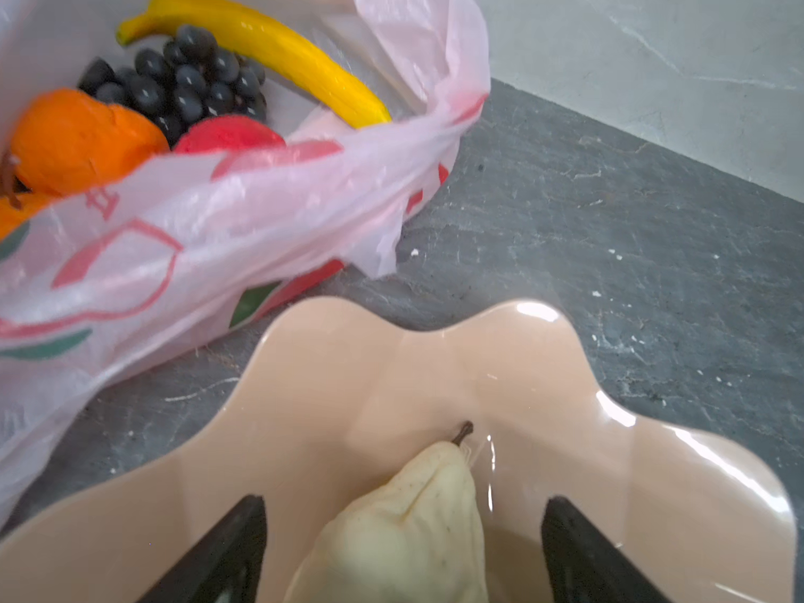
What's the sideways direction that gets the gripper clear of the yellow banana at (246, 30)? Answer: right
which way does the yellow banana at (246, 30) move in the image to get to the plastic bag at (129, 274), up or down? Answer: down
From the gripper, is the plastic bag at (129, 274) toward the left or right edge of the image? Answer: left
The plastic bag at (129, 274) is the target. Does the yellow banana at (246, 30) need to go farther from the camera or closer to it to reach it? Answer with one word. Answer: closer
